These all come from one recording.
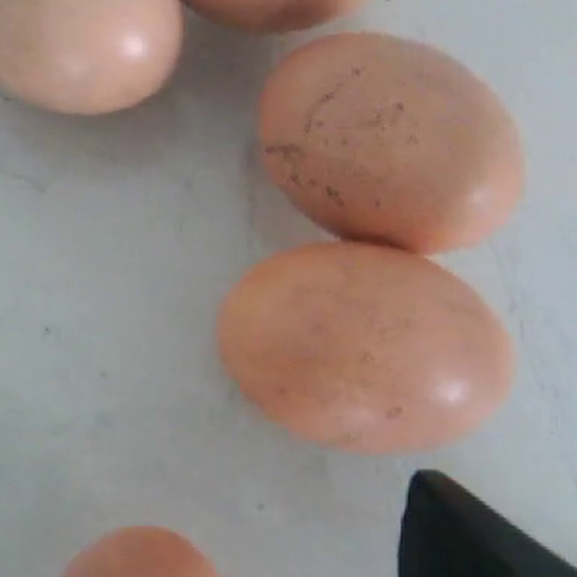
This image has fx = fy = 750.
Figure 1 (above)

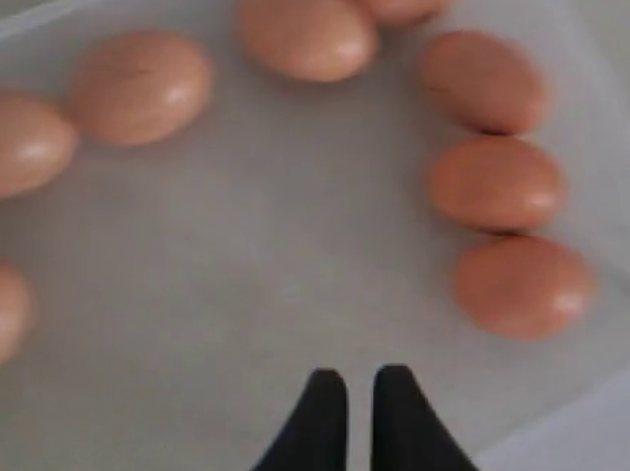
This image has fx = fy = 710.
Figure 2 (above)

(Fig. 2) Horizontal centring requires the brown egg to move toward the right.
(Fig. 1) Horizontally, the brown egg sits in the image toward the right.
